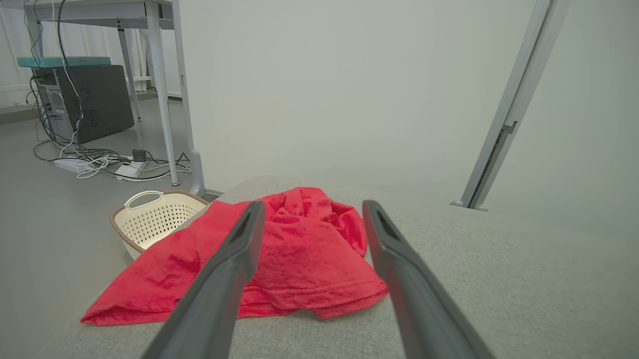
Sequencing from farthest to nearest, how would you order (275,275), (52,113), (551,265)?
(52,113), (551,265), (275,275)

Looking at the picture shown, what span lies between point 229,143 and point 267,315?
74.5 cm

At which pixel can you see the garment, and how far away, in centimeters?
(299, 254), 21.5 centimeters

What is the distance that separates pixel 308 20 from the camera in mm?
654

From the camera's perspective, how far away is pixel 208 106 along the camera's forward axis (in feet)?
2.676

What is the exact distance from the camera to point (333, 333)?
0.700 ft

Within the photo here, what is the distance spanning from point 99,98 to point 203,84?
104.6 cm

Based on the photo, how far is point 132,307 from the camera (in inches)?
8.38

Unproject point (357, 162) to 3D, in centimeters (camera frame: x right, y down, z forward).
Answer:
(12.3, -9.2, 79.3)

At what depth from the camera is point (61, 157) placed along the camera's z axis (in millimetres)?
1196

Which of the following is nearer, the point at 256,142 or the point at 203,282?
the point at 203,282

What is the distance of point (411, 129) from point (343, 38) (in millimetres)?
319

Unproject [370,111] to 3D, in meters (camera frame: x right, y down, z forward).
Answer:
(0.152, -0.234, 0.721)

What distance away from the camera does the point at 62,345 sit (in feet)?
0.645

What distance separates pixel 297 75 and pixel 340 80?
0.416 feet

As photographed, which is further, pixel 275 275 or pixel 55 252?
pixel 55 252

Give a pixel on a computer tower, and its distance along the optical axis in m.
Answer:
(85,100), 1.262 m

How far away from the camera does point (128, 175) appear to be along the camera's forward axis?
3.671ft

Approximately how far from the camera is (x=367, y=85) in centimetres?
69.3
